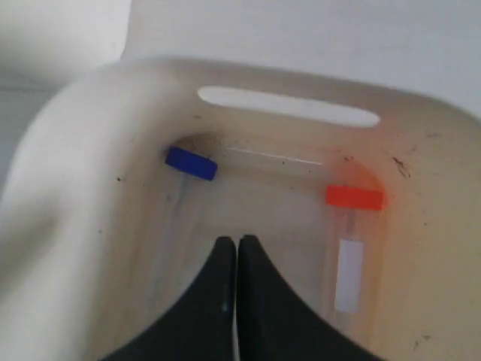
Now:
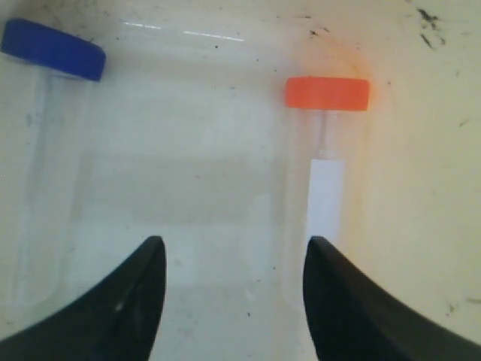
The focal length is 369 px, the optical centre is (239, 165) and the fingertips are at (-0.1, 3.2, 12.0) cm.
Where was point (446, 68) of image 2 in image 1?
[414, 190]
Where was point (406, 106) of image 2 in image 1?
[401, 210]
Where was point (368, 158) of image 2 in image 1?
[383, 243]
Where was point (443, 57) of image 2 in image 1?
[411, 184]
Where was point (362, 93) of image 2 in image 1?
[377, 200]
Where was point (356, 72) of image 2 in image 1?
[375, 185]
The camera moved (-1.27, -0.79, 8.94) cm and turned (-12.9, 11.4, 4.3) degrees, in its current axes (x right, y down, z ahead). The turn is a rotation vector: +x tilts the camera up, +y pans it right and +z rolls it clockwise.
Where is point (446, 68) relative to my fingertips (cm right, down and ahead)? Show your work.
Same point in image 1: (414, 190)
Lens distortion: small
Without the rotation = (414, 190) rotated by (12.9, -11.4, -4.3) degrees = (331, 97)
Disparity in x = 331 − 446 = -115 px
Pixels from centre = 331 − 239 = 92 px
Depth = (focal length × move right − pixels from centre × move ahead) ÷ disparity = (369 × (-1.27) − 92 × 8.94) ÷ (-115) = (-468.63 − 822.48) ÷ (-115) = -1291.11 ÷ (-115) = 11.2 cm
Right of the camera = (x − centre x) × depth ÷ focal length = (446 − 239) × 11.2 ÷ 369 = 6.3 cm
Down from the camera = (y − centre y) × depth ÷ focal length = (68 − 165) × 11.2 ÷ 369 = -2.9 cm
Offset = (right, down, depth) − fingertips = (6.3, -2.9, 11.2) − (-0.1, 3.2, 12.0) = (6.4, -6.1, -0.8) cm
Between the fingers? no
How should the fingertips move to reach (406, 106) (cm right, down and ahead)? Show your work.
Same point in image 1: (401, 210)
Lens distortion: small
Without the rotation = (401, 210) rotated by (12.9, -11.4, -4.3) degrees = (319, 117)
Disparity in x = 319 − 406 = -87 px
Pixels from centre = 319 − 239 = 80 px
Depth = (focal length × move right − pixels from centre × move ahead) ÷ disparity = (369 × (-1.27) − 80 × 8.94) ÷ (-87) = (-468.63 − 715.2) ÷ (-87) = -1183.83 ÷ (-87) = 13.6 cm
Right of the camera = (x − centre x) × depth ÷ focal length = (406 − 239) × 13.6 ÷ 369 = 6.2 cm
Down from the camera = (y − centre y) × depth ÷ focal length = (106 − 165) × 13.6 ÷ 369 = -2.2 cm
Offset = (right, down, depth) − fingertips = (6.2, -2.2, 13.6) − (-0.1, 3.2, 12.0) = (6.3, -5.4, 1.6) cm
Between the fingers? no
